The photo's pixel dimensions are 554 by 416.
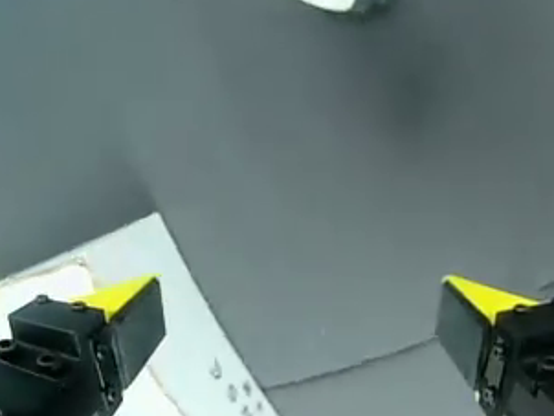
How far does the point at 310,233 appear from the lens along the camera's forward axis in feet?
0.96

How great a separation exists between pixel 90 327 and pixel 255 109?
0.724ft

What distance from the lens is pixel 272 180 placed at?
0.942ft

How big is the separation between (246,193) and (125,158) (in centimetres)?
10.8

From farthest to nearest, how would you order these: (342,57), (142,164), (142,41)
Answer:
(142,164), (142,41), (342,57)

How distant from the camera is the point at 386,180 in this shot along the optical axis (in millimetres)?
272

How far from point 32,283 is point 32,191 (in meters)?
0.14

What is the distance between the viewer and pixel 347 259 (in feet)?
0.96

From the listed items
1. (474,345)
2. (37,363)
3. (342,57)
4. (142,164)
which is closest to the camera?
(37,363)

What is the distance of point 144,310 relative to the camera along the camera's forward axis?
10.9 cm

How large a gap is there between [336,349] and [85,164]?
0.27 metres

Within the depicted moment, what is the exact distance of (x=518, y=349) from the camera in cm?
6.6

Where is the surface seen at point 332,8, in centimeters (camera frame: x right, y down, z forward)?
(3.3, -12.0, 21.1)

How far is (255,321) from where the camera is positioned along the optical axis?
32.3 cm

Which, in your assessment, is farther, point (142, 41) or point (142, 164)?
point (142, 164)

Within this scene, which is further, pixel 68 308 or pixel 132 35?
pixel 132 35

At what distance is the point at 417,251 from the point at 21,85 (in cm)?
39.3

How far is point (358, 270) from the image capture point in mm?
294

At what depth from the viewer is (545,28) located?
0.22 metres

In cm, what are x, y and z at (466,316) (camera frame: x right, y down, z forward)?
(4.9, 3.1, 9.2)

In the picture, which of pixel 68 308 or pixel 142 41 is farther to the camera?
pixel 142 41

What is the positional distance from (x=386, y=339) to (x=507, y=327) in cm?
25.4

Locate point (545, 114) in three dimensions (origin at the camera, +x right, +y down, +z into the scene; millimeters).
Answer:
(203, -63, 235)
